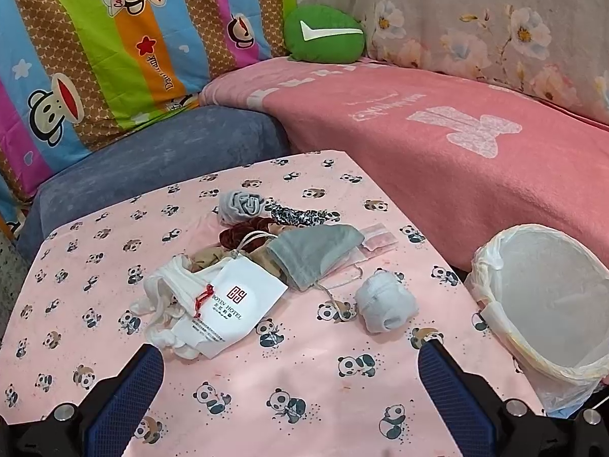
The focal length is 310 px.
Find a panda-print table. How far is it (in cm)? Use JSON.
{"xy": [233, 428], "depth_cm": 24.0}
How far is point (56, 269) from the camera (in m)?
0.44
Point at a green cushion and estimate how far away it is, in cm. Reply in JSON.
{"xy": [325, 34], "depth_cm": 106.6}
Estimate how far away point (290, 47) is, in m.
1.14
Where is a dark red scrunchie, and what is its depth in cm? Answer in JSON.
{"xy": [235, 234], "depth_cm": 36.7}
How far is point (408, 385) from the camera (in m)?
0.25
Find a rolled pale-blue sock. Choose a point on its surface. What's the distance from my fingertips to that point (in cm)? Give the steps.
Where the fingertips would meet: pixel (291, 335), depth ≈ 13.1 cm
Rolled pale-blue sock: pixel (385, 302), depth ≈ 27.3 cm
Ahead = object depth − fingertip depth = 27.3 − 13.1 = 14.2 cm
Right of the fingertips ≈ 8.5 cm
Down from the fingertips ≈ 0.9 cm
Straight-line distance = √(ahead² + right² + down²) = √(14.2² + 8.5² + 0.9²) = 16.6 cm
